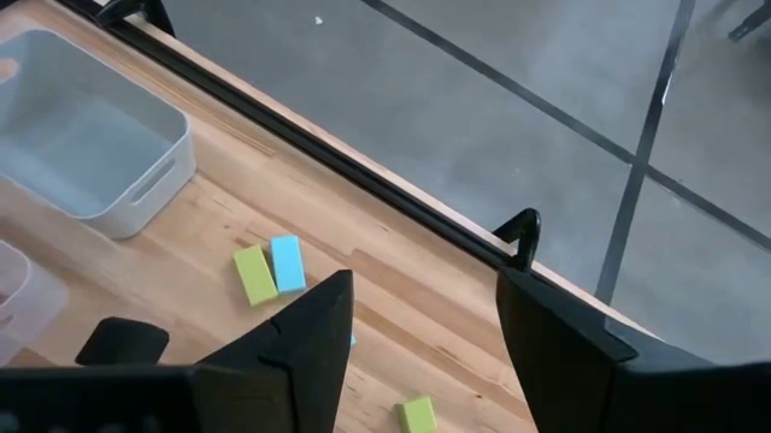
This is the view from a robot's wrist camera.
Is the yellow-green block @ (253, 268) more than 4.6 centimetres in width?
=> No.
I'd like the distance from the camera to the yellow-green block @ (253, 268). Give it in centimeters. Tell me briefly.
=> The yellow-green block @ (253, 268) has a depth from the camera of 41.6 centimetres.
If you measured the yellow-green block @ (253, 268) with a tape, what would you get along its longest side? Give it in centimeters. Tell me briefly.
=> A ruler laid along the yellow-green block @ (253, 268) would read about 5.9 centimetres.
